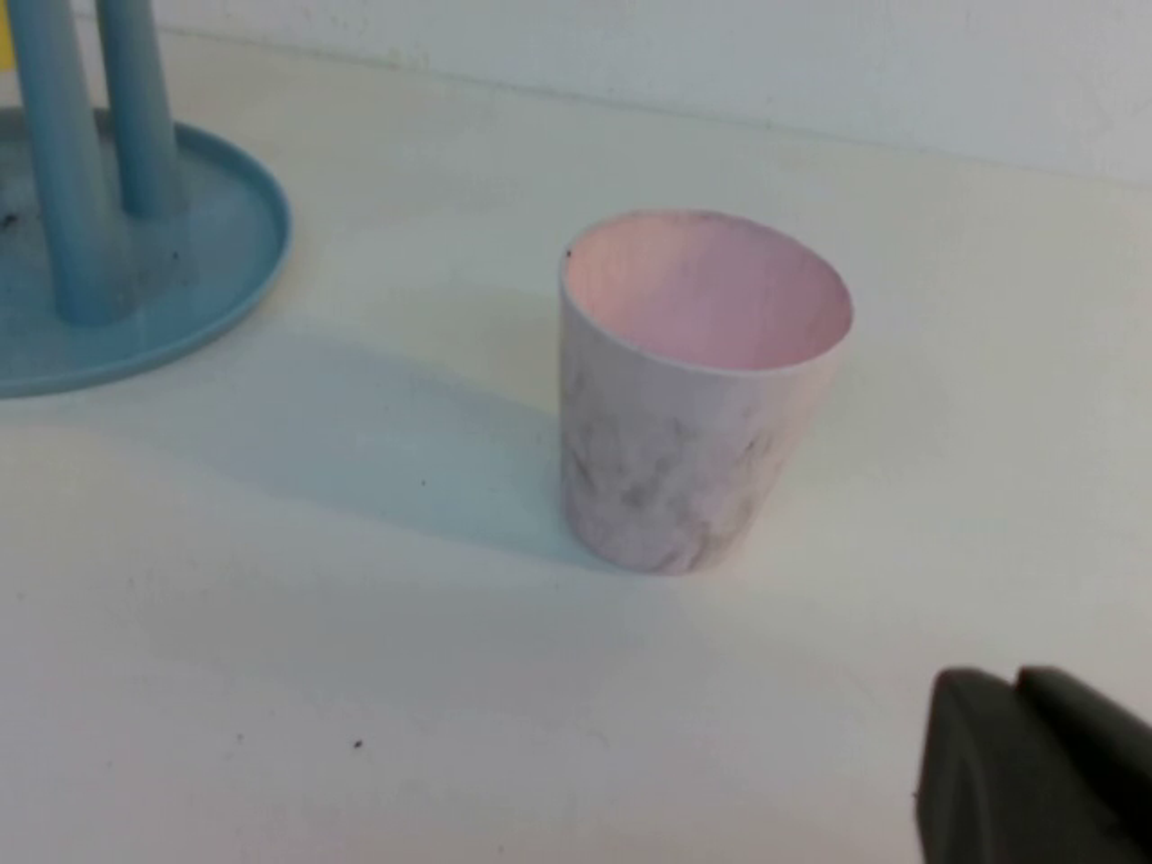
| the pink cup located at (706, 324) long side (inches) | 4 |
